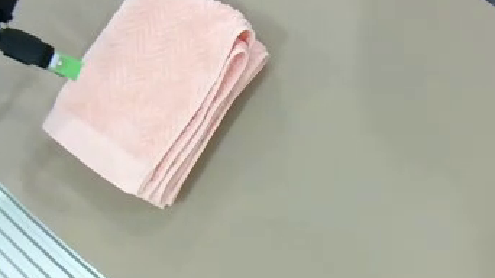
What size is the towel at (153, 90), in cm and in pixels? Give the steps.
Physical size ≈ 25.2 cm
Opposite edges: (99, 173), (213, 0)
Apparent size = sqrt((213 - 99)^2 + (173 - 0)^2) = 207 px
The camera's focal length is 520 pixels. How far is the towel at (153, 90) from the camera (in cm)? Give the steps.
Depth = focal length * physical size / apparent size = 520 * 25.2 / 207 = 63.3 cm
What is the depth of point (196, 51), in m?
0.619
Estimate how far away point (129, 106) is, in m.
0.618
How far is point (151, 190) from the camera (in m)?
0.610
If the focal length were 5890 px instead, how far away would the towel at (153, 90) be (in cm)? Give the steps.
Depth = focal length * physical size / apparent size = 5890 * 25.2 / 207 = 717.0 cm
